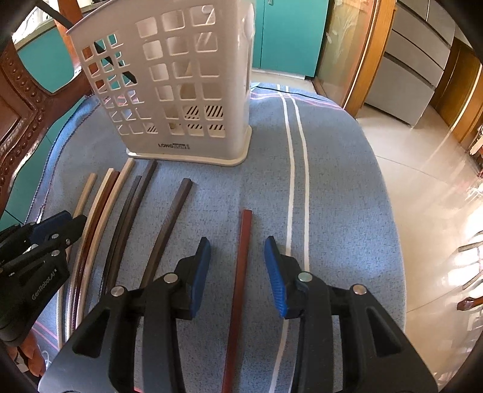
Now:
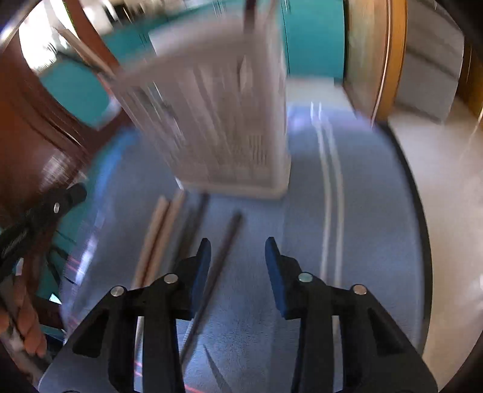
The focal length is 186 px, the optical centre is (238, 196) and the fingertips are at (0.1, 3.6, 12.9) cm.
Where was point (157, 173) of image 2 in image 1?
[109, 143]
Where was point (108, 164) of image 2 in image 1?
[63, 136]
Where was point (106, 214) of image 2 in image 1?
[54, 188]
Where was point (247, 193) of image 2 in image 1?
[200, 159]
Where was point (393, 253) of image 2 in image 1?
[367, 232]
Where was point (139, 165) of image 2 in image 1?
[93, 136]
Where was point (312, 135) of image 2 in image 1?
[277, 106]
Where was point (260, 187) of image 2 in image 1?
[214, 153]
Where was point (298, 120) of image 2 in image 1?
[262, 93]
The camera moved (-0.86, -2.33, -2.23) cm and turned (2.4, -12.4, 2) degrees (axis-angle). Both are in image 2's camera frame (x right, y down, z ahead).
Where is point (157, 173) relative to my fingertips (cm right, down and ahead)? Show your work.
Same point in image 1: (109, 143)
Lens distortion: too large to triangulate
Estimated depth ≈ 25.3 cm
Right of the camera ≈ -11.9 cm
Down from the camera ≈ -3.3 cm
Offset = (right, down, depth) - fingertips = (-11.9, -3.3, 25.3) - (0.1, 3.6, 12.9) = (-12.0, -6.9, 12.4) cm
Would the fingertips close on that exact spot? no
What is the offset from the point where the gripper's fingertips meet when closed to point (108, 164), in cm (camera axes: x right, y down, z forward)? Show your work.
Same point in image 1: (63, 136)
Lens distortion: too large to triangulate
Estimated depth ≈ 25.4 cm
Right of the camera ≈ -21.9 cm
Down from the camera ≈ -5.4 cm
Offset = (right, down, depth) - fingertips = (-21.9, -5.4, 25.4) - (0.1, 3.6, 12.9) = (-22.0, -9.0, 12.5) cm
Would the fingertips close on that exact spot? no
